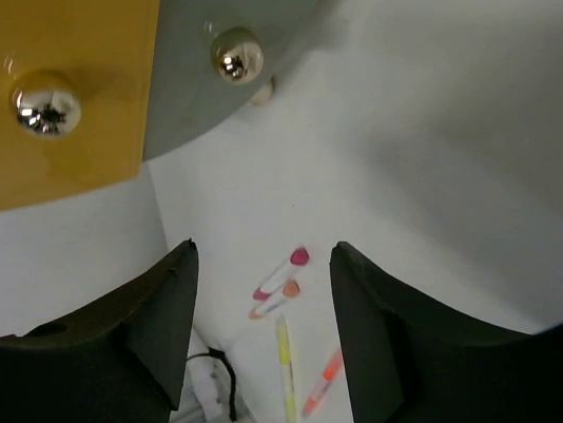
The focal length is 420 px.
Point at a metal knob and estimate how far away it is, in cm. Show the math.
Position in the image: (237, 56)
Edge pixels: (228, 30), (246, 82)
Span in pixels = sqrt((246 - 228)^2 + (82 - 30)^2) = 55 px
True span: about 2.2 cm
Depth = focal length * true span / span in pixels = 420 * 2.2 / 55 = 16.8 cm
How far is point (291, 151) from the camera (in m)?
0.278
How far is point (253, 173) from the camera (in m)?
0.342
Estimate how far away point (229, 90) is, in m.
0.204
